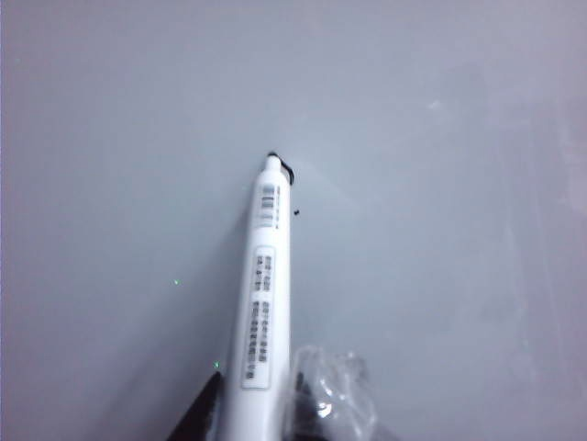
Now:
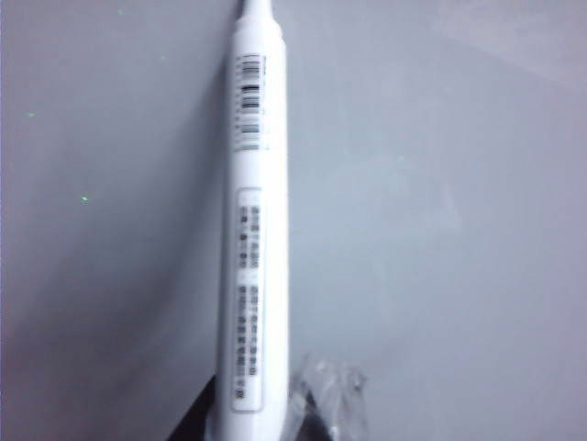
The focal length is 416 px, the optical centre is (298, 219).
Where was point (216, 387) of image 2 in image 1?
on the gripper
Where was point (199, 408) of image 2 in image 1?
on the gripper
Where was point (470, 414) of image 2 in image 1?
out of view
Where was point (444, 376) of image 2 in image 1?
out of view
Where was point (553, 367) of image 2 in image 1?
out of view
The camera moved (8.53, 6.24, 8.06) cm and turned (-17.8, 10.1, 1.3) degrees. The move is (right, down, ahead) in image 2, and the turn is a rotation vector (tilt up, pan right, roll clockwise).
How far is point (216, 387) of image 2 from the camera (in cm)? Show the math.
Match in image 1: it moves with the camera, so can't triangulate
Depth ≈ 9.1 cm
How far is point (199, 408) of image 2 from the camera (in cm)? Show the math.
Match in image 1: it moves with the camera, so can't triangulate
Depth ≈ 8.5 cm
